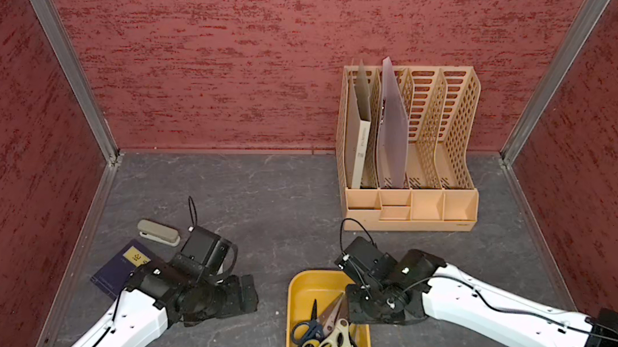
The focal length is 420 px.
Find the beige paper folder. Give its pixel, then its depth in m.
(359, 116), 0.877 m
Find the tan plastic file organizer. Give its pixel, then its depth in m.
(410, 138), 1.237 m
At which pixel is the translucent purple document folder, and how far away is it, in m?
(393, 165), 1.191 m
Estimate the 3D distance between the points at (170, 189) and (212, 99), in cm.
27.5
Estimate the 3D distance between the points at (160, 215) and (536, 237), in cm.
99.8
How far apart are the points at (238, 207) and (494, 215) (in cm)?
68.1
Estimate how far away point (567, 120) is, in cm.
102.4
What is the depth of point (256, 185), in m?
1.164
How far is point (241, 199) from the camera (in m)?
1.126
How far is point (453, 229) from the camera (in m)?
1.060
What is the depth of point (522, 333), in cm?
47.2
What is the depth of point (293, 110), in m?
1.158
